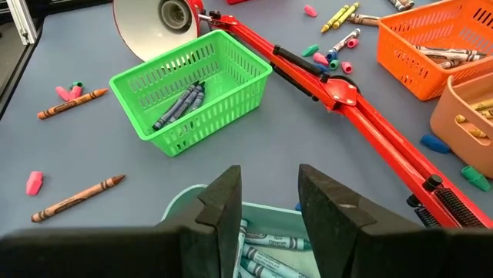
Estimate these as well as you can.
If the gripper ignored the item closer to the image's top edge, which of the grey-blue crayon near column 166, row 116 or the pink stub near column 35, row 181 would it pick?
The pink stub

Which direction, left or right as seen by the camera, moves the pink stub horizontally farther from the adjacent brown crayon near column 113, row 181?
Left

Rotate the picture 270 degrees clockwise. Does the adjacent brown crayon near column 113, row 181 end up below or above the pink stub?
Above

